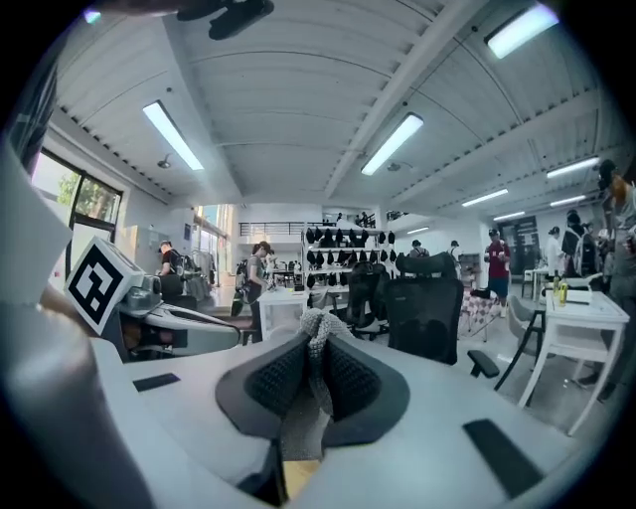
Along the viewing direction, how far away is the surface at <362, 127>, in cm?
152.5 cm
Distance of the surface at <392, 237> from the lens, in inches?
124.4 in
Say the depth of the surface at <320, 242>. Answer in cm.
287.0 cm
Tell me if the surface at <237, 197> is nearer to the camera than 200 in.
yes
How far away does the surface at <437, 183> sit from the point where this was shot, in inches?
97.5 in
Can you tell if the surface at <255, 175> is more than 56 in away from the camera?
yes
